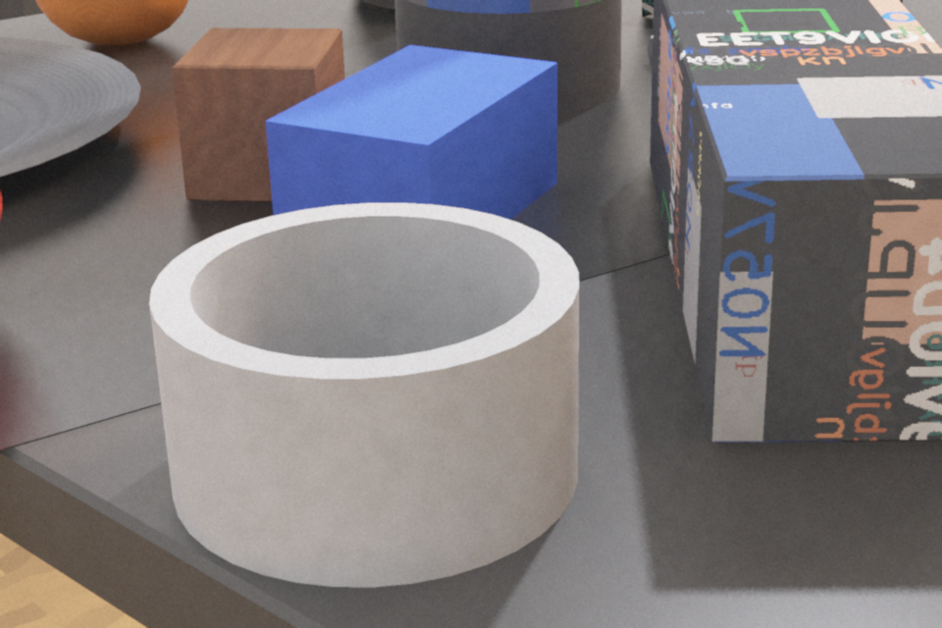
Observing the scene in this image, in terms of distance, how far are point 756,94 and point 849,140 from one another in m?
0.039

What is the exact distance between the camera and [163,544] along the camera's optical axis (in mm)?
348

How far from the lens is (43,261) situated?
19.16 inches

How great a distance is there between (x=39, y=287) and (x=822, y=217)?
0.234 metres

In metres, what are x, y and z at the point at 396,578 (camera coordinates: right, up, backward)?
(-0.015, -0.054, -0.329)

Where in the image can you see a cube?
[241, 101]

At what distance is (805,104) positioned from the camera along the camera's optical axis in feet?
1.292

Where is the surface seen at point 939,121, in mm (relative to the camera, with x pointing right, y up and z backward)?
(111, 45, -380)

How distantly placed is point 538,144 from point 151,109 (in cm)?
17.9

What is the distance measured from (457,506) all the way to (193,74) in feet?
0.767

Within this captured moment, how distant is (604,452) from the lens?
376 mm

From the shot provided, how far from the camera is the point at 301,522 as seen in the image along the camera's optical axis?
0.324 metres

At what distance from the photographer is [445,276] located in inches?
15.25

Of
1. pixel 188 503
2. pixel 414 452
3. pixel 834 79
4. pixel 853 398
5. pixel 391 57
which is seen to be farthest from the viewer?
pixel 391 57

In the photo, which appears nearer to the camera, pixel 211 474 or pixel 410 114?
pixel 211 474

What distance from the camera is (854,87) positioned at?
40.5 centimetres

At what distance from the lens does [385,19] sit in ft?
2.408

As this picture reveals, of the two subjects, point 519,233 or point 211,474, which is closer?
point 211,474
